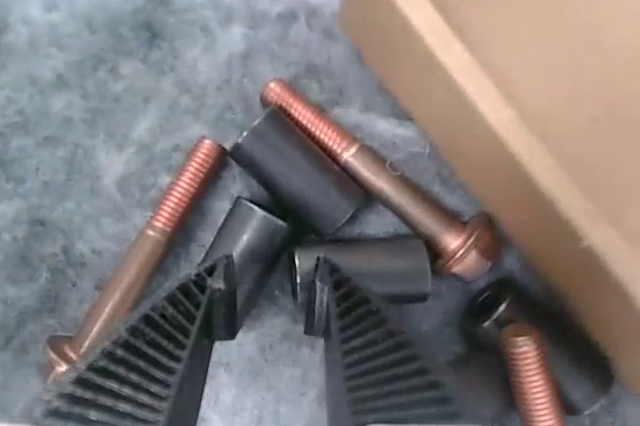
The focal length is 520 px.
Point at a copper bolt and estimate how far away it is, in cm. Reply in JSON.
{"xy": [532, 385], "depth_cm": 12.1}
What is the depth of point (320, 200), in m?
0.131
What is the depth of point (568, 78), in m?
0.149
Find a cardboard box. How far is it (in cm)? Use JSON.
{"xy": [496, 20], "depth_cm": 15.0}
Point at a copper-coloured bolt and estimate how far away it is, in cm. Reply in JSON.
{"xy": [124, 287], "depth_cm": 13.2}
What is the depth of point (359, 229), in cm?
14.5
